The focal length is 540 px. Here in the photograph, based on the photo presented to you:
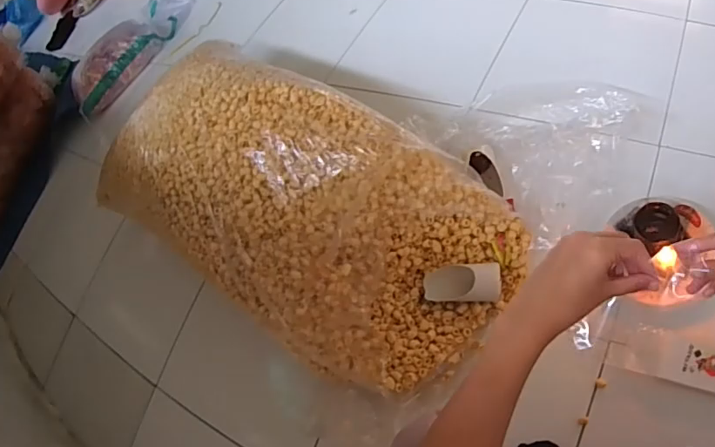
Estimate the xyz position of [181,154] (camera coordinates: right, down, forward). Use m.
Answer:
(-0.316, -0.111, 0.902)

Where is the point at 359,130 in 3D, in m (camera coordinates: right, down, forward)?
(0.001, -0.154, 0.893)

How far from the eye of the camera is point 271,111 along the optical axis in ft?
2.945

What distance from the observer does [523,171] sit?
2.855 feet

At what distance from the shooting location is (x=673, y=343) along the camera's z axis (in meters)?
0.678

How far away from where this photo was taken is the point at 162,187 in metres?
0.911

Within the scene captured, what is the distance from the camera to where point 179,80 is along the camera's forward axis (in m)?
0.992

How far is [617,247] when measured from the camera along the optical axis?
1.245 feet

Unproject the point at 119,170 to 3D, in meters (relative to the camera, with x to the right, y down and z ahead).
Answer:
(-0.510, -0.094, 1.037)

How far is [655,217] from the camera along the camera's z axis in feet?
2.396

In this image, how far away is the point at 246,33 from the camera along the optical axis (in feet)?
5.018

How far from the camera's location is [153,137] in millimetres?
950
